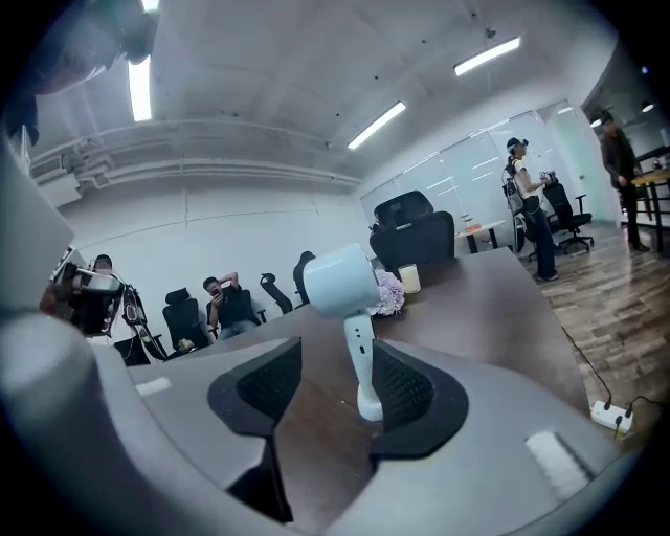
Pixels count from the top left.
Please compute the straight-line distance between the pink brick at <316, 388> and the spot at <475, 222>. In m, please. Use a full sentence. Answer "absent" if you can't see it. absent
Give a pixel on the hair dryer, and its distance along the optical axis in m. Answer "absent" if you can't see it. <347, 286>, 0.12 metres
Determine the distance from the spot at <465, 218> to the spot at <362, 209>. In m, please. Use a full sentence. The estimated distance from the spot at <362, 209> to the spot at <465, 218> is 2.49 metres.
Distance of the spot at <423, 330> from the lens (m)? Use a full sentence. The z-distance from the camera to the spot at <423, 330> is 0.25 metres.
